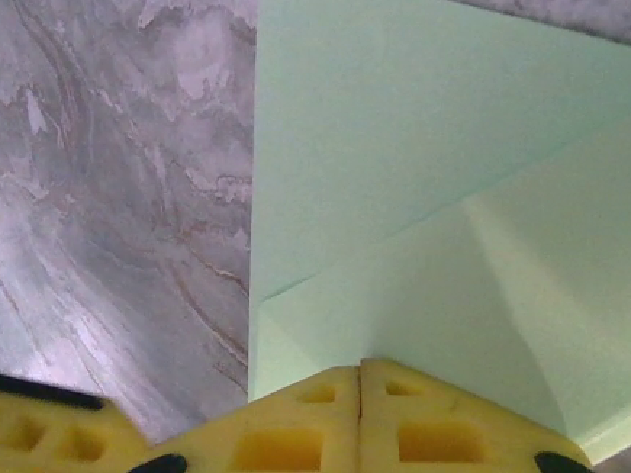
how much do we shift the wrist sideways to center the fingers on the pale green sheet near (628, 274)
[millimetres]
For the pale green sheet near (628, 274): 27 millimetres to the right.
